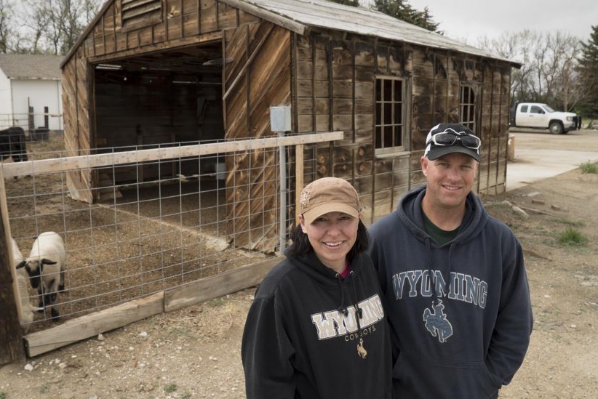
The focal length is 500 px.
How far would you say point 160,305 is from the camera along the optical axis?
4706mm

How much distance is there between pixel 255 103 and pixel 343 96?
1235 millimetres

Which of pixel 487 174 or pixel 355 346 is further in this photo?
pixel 487 174

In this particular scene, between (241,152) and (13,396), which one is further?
(241,152)

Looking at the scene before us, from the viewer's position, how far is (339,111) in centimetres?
688

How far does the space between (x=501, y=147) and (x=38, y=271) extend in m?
10.2

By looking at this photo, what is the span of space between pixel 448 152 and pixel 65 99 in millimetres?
10741

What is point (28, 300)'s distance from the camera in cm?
404

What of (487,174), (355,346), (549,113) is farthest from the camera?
(549,113)

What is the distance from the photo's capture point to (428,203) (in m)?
2.09

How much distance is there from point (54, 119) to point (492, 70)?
28.5 metres

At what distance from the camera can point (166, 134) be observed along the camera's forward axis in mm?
13567

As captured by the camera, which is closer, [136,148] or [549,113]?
[136,148]

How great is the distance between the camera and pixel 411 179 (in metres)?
8.68

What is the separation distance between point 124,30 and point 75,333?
6585 mm

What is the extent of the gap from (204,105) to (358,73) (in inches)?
315

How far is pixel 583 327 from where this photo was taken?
4.91m

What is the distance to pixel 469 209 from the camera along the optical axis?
82.6 inches

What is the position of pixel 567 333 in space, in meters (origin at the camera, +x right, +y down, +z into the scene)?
(2.48, 1.24, 4.78)

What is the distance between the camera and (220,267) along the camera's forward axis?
20.3ft

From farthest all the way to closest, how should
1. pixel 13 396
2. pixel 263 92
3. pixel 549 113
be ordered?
1. pixel 549 113
2. pixel 263 92
3. pixel 13 396

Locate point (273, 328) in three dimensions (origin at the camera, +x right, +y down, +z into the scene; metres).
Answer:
(-0.09, 0.44, 1.69)

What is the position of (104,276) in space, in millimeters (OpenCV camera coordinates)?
(-2265, 896, 5739)
